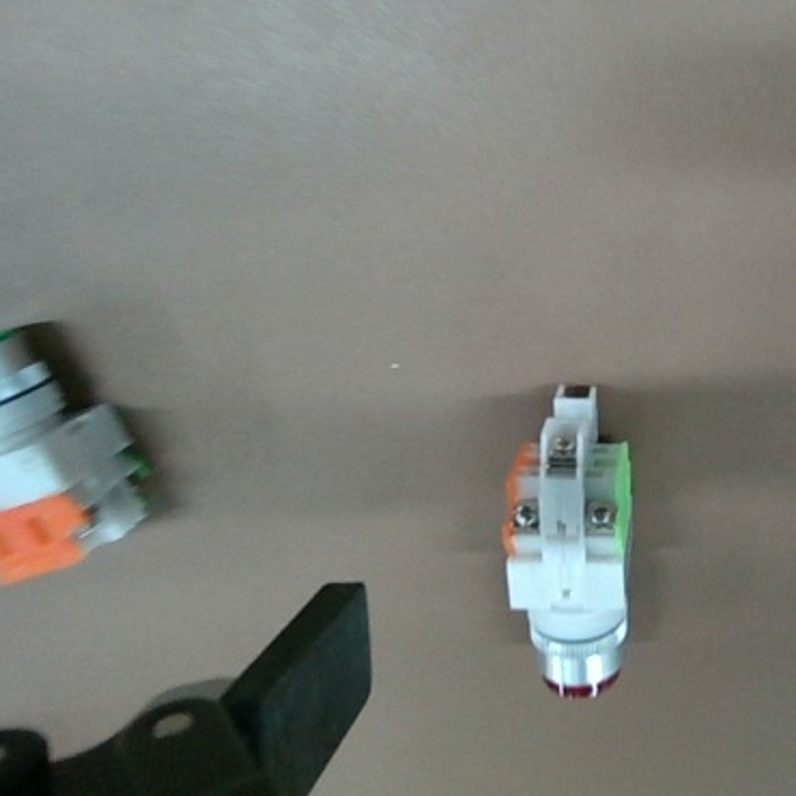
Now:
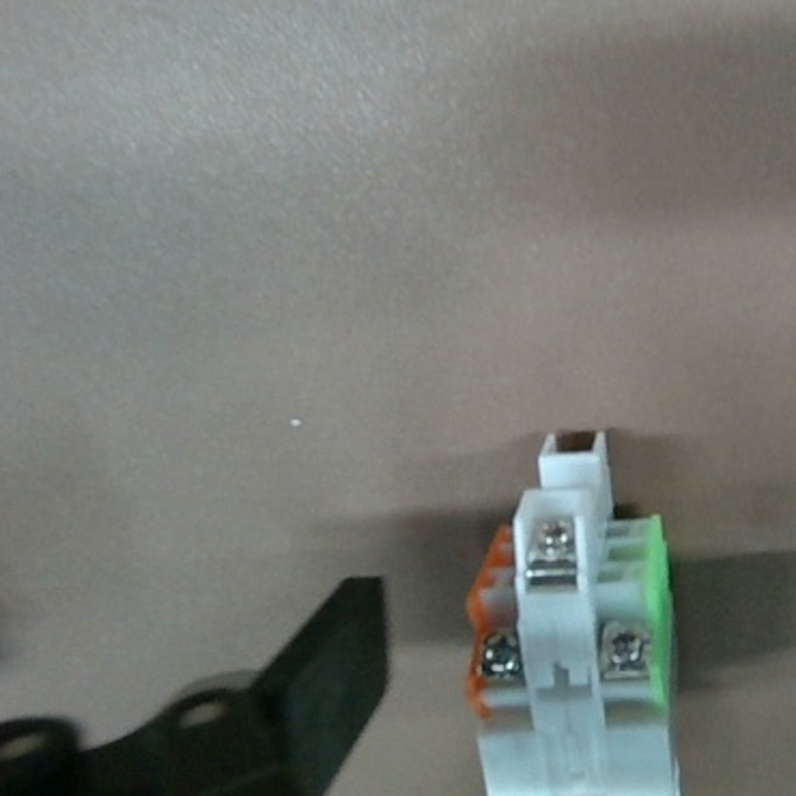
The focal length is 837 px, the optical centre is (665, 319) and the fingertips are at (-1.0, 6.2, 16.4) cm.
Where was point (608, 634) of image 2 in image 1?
[592, 507]
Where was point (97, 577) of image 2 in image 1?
[251, 455]
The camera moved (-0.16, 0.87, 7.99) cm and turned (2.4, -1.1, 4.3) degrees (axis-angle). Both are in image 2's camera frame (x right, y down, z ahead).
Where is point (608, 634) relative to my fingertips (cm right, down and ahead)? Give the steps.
Match in image 1: (592, 507)
Lens distortion: small
With the camera's turn undone = (592, 507) rotated by (-2.4, 1.1, -4.3) degrees = (623, 548)
Parallax in y = 548 - 634 = -86 px
Pixels from centre = 548 - 319 = 229 px
Depth = (focal length * move down - pixels from centre * move ahead) / parallax = (837 * 0.87 - 229 * 7.99) / (-86) = (728.19 - 1829.71) / (-86) = -1101.52 / (-86) = 12.8 cm
Right of the camera = (x - centre x) * depth / focal length = (608 - 665) * 12.8 / 837 = -0.9 cm
Down from the camera = (y - centre y) * depth / focal length = (634 - 319) * 12.8 / 837 = 4.8 cm
Offset = (right, down, depth) - fingertips = (-0.9, 4.8, 12.8) - (-1.0, 6.2, 16.4) = (0.1, -1.4, -3.6) cm
If I closed now, would that point be between the fingertips? maybe
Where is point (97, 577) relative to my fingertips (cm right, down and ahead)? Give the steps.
Match in image 1: (251, 455)
Lens distortion: small
With the camera's turn undone = (251, 455) rotated by (-2.4, 1.1, -4.3) degrees = (280, 520)
Parallax in x = 280 - 97 = 183 px
Pixels from centre = 280 - 665 = -385 px
Depth = (focal length * move right - pixels from centre * move ahead) / parallax = (837 * (-0.16) - (-385) * 7.99) / 183 = (-133.92 - (-3076.15)) / 183 = 2942.23 / 183 = 16.1 cm
Right of the camera ~ -11.1 cm
Down from the camera ~ 5.0 cm
Offset = (right, down, depth) - fingertips = (-11.1, 5.0, 16.1) - (-1.0, 6.2, 16.4) = (-10.1, -1.2, -0.3) cm
If I closed now, would that point be between the fingertips? no
